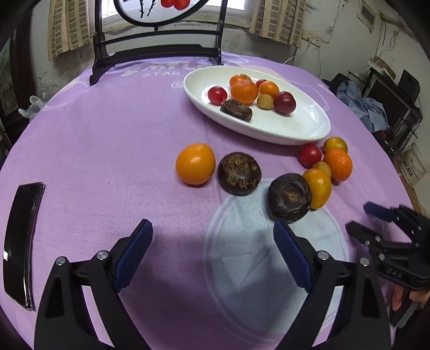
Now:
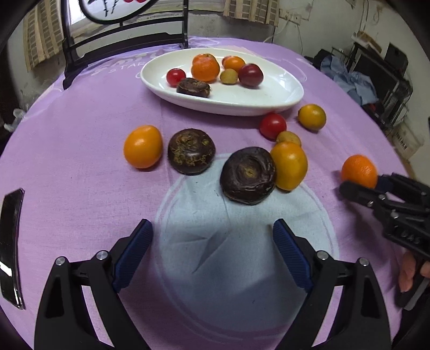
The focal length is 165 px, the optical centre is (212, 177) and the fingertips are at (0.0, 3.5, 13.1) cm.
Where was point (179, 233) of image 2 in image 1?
[229, 248]
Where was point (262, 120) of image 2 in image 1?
[301, 151]
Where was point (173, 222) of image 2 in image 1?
[223, 238]
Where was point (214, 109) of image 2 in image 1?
[256, 135]
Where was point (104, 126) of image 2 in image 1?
[144, 134]
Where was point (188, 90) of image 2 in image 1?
[234, 112]
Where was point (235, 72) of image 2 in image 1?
[271, 98]
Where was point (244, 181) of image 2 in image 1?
[290, 205]
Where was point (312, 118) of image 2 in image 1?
[337, 150]
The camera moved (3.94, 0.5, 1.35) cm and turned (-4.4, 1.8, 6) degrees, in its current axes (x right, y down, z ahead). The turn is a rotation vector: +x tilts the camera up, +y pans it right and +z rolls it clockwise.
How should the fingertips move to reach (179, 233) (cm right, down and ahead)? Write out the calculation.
Match in image 1: (229, 248)
Lens distortion: small
Without the rotation = (229, 248) rotated by (4.4, -1.8, -6) degrees = (230, 231)
Disparity in x = 230 - 179 = 51 px
Pixels from centre = 230 - 212 = 18 px
Depth = (focal length * move right - pixels from centre * move ahead) / disparity = (165 * 3.94 - 18 * 1.35) / 51 = (650.1 - 24.3) / 51 = 625.8 / 51 = 12.3 cm
Right of the camera ≈ -2.6 cm
Down from the camera ≈ 4.4 cm
From the fingertips = (right, down, depth) - fingertips = (-2.6, 4.4, 12.3) - (0.0, 3.5, 13.1) = (-2.6, 0.9, -0.8) cm
Would closing now pinch that exact spot? maybe
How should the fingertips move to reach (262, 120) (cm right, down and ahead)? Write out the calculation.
Match in image 1: (301, 151)
Lens distortion: too large to triangulate
Depth ≈ 17.4 cm
Right of the camera ≈ 5.6 cm
Down from the camera ≈ -6.4 cm
From the fingertips = (right, down, depth) - fingertips = (5.6, -6.4, 17.4) - (0.0, 3.5, 13.1) = (5.6, -9.9, 4.3) cm
Would closing now pinch that exact spot? no
